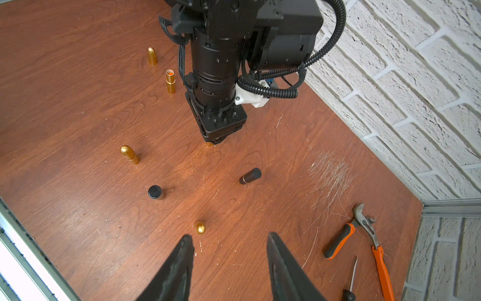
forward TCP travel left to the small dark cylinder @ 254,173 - 205 mm
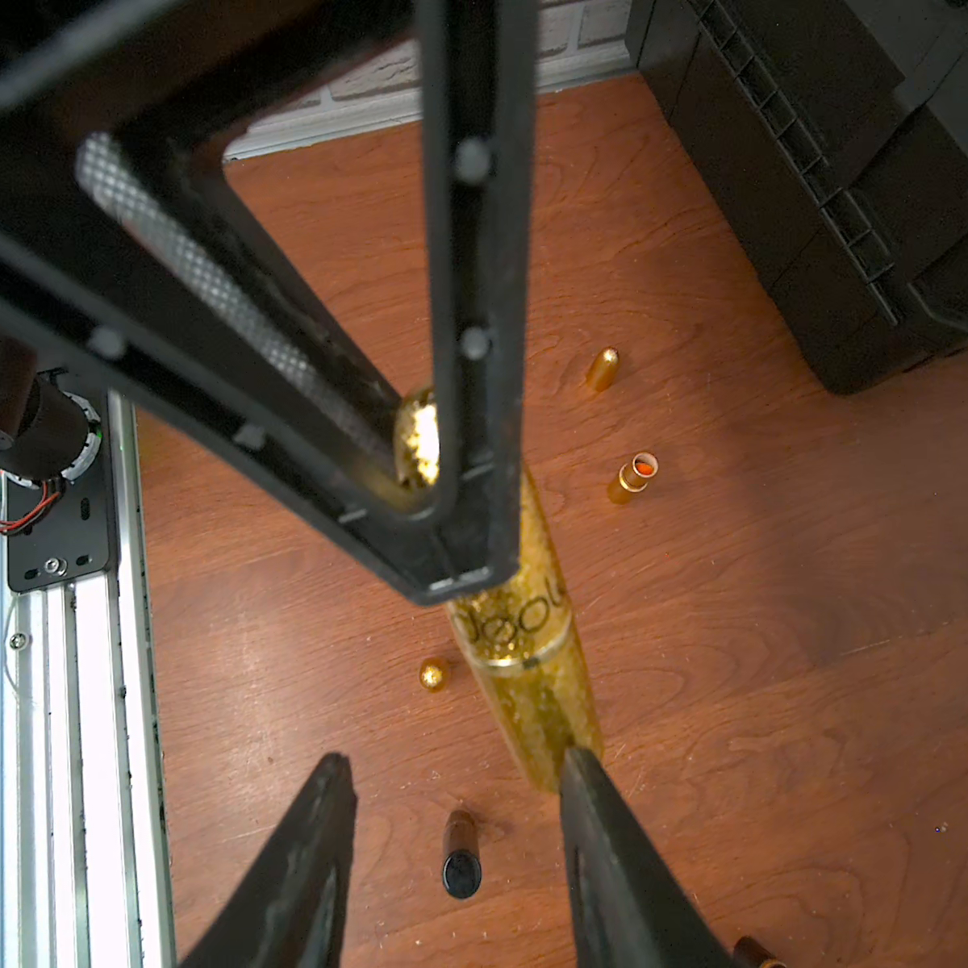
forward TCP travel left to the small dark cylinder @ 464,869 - 95 mm
